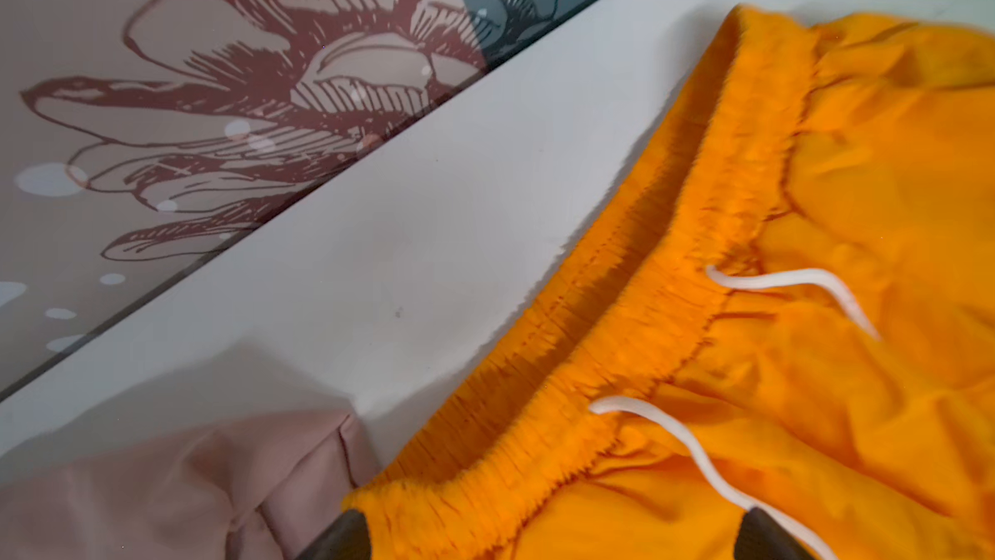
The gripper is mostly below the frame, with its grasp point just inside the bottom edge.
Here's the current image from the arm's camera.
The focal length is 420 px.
In the photo, the cloth at (930, 162) is found to the right of the gripper.
The cloth at (930, 162) lies ahead of the gripper tips, along the gripper axis, by thirteen centimetres.
Per the wrist feed, pointing the jaws at the cloth at (930, 162) needs a move up.
